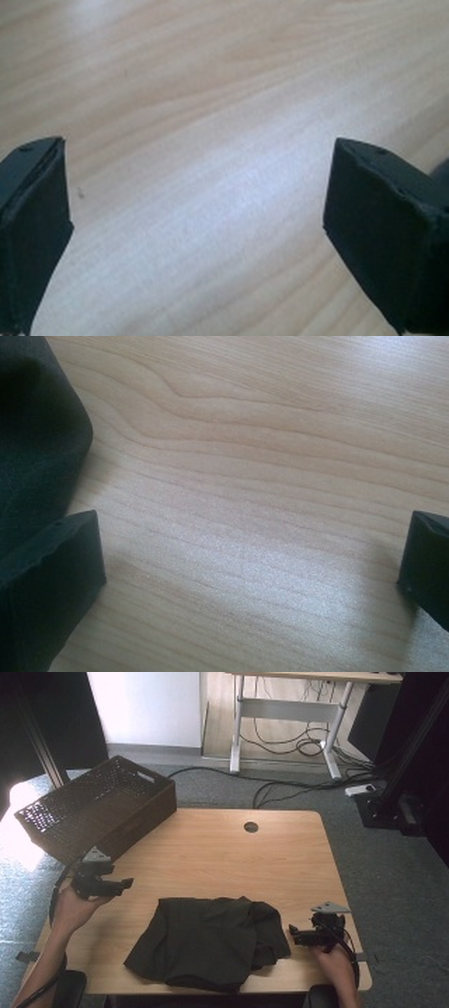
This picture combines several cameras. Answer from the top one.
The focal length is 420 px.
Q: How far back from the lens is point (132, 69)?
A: 9 inches.
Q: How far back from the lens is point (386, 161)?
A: 4 inches.
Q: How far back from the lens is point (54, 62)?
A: 9 inches.
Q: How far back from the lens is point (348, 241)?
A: 4 inches.
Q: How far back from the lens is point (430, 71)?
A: 10 inches.
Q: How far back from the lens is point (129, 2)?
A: 10 inches.
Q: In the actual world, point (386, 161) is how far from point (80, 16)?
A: 9 inches.
